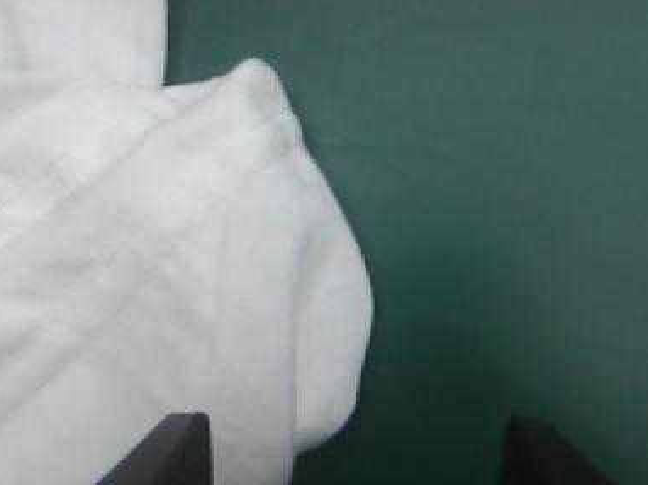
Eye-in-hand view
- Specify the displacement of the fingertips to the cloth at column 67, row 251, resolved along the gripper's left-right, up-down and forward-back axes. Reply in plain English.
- To get to the cloth at column 67, row 251: 5.1 cm to the left, 2.1 cm up and 3.6 cm forward.
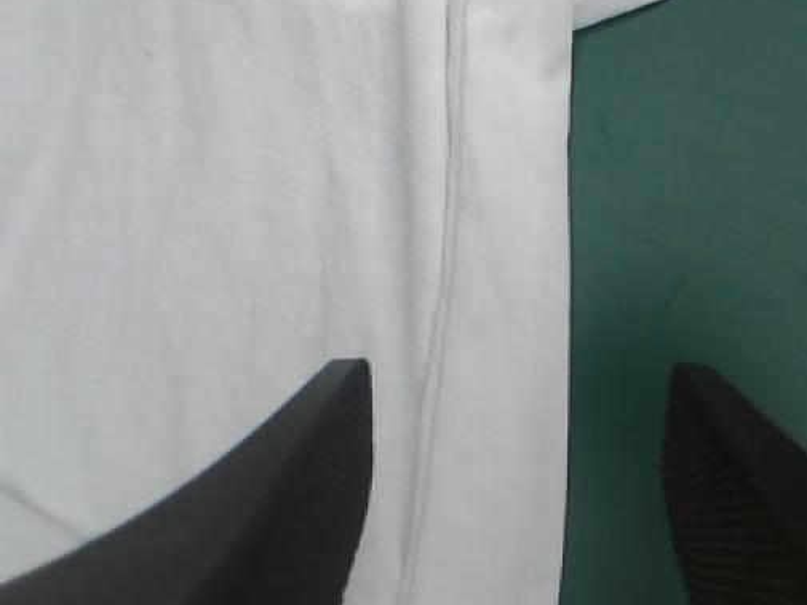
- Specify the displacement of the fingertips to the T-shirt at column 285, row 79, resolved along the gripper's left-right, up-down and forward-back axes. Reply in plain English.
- To get to the T-shirt at column 285, row 79: 7.9 cm to the left, 1.9 cm up and 16.8 cm forward.
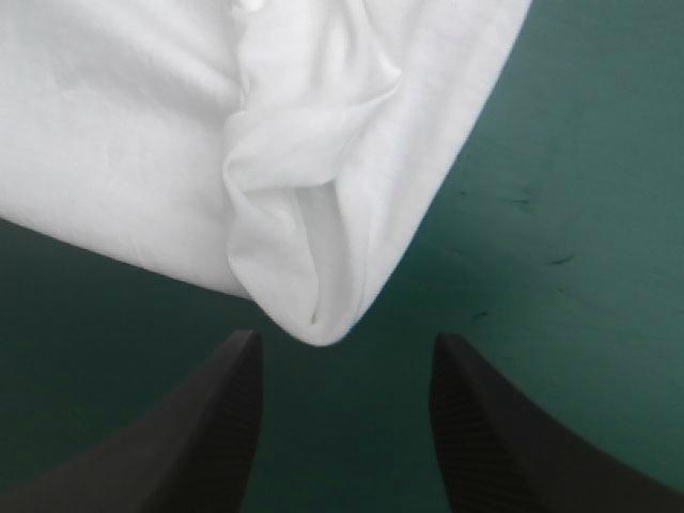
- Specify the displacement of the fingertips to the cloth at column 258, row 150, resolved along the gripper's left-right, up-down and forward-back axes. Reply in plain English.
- To get to the cloth at column 258, row 150: 2.7 cm to the left, 3.9 cm up and 5.7 cm forward.
